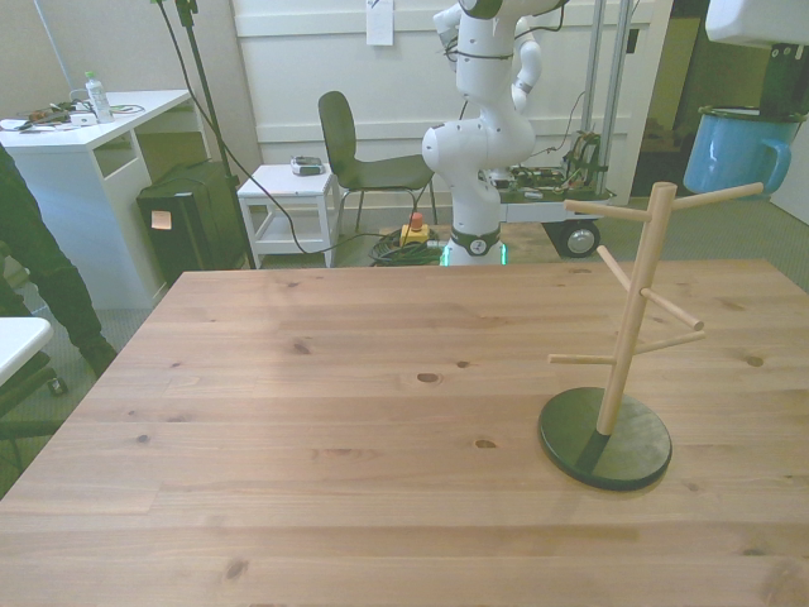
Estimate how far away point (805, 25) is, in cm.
43.7
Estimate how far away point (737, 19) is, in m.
0.42
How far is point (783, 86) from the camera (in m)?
0.46
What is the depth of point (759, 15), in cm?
42.5
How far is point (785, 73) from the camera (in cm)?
45.9
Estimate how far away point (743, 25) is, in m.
0.42
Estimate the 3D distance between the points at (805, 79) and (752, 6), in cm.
10.0
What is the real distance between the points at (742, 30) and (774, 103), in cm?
9.0
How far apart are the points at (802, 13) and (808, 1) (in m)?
0.01
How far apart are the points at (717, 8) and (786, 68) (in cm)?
9.1
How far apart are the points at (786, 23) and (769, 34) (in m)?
0.02
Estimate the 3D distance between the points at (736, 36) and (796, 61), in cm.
7.0
